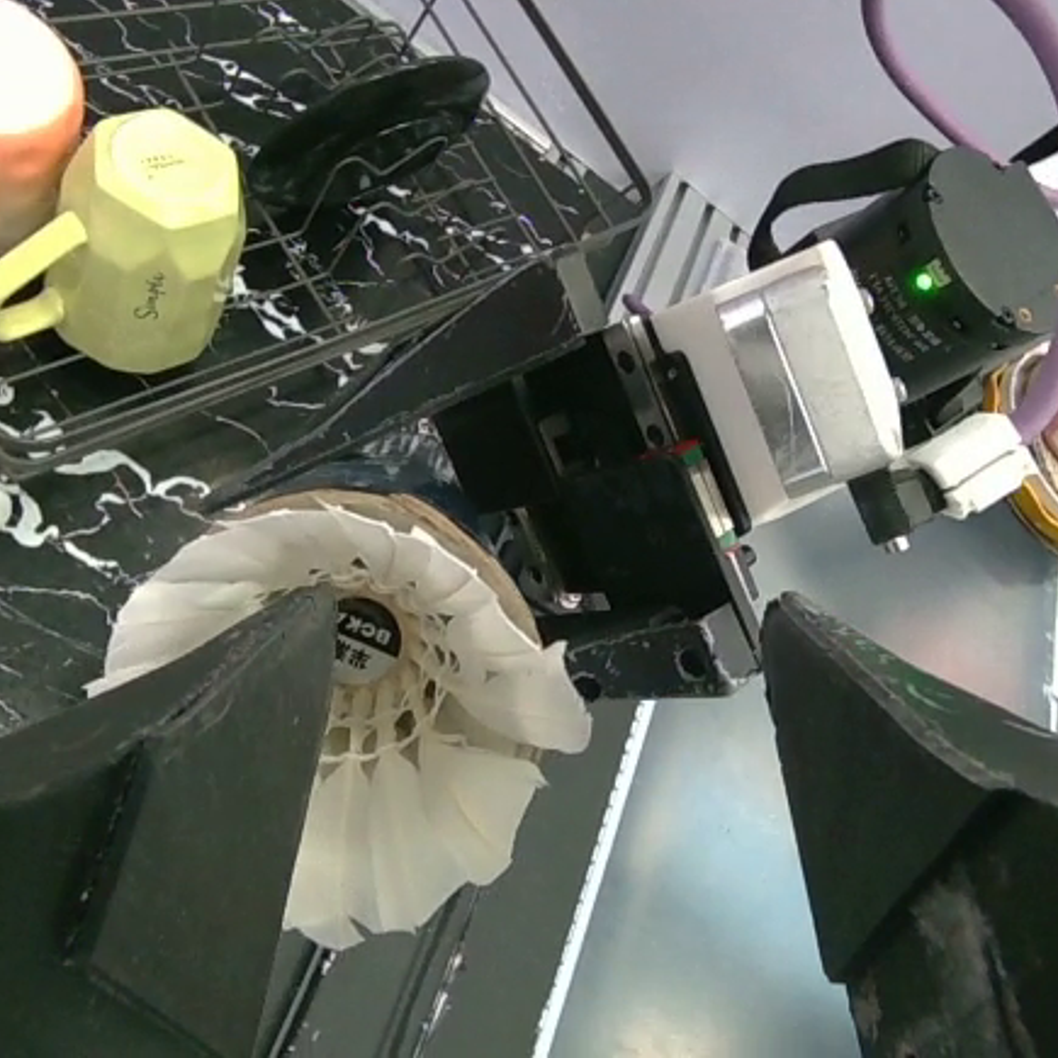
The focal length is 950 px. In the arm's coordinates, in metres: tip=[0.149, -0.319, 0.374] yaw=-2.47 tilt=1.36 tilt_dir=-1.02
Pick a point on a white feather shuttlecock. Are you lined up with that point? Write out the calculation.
White feather shuttlecock: at (414, 730)
Going straight down, the gripper lands at: (526, 616)
Gap right in the image ≈ -0.008 m
Gap up in the image ≈ -0.015 m
Image right, in the arm's axes = (cos(yaw), sin(yaw)) = (cos(-2.47), sin(-2.47)) = (-0.783, -0.622)
Image up, in the arm's axes = (-sin(yaw), cos(yaw)) = (0.622, -0.783)
Move = gap right × image right + gap up × image up = -0.008 × (-0.783, -0.622) + (-0.015) × (0.622, -0.783) = (-0.003, 0.017) m
Target = tip + move = (0.149, -0.319) + (-0.003, 0.017) = (0.146, -0.302) m
Distance to move = √((-0.003)² + 0.017²) = 0.017 m
Lined up (within 0.02 m)? 0.017 < 0.02, so yes
